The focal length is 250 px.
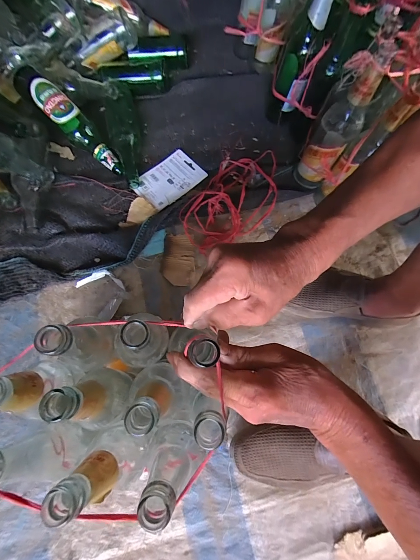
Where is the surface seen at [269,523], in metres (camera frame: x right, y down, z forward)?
(0.093, 0.385, 0.398)

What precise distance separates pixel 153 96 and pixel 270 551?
96.6 centimetres

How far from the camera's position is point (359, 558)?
0.385 m

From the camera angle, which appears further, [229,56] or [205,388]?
[229,56]

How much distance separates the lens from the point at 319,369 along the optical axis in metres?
0.237

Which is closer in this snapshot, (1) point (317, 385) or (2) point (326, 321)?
(1) point (317, 385)

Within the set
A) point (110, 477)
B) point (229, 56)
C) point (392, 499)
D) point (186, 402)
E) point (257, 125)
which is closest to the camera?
point (392, 499)

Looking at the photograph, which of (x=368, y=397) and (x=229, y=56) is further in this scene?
(x=229, y=56)

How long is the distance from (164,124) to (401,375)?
76.7 cm

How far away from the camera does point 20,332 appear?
1.624 ft

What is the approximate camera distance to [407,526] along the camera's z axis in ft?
0.595

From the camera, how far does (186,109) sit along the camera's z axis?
0.661 metres

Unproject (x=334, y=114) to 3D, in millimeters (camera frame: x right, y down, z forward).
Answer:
(221, -294, 447)

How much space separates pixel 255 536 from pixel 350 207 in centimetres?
49.9

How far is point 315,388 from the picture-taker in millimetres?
227

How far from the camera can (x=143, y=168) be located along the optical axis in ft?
2.038

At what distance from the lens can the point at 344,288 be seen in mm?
448

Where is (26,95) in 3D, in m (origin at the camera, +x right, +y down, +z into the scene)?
(-0.411, -0.414, 0.565)

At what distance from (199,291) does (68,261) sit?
0.424 m

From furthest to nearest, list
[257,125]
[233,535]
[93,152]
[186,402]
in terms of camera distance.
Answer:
[257,125] → [93,152] → [233,535] → [186,402]

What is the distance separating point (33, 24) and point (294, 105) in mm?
616

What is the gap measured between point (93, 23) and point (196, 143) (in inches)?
15.41

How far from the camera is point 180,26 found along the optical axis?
2.434 feet
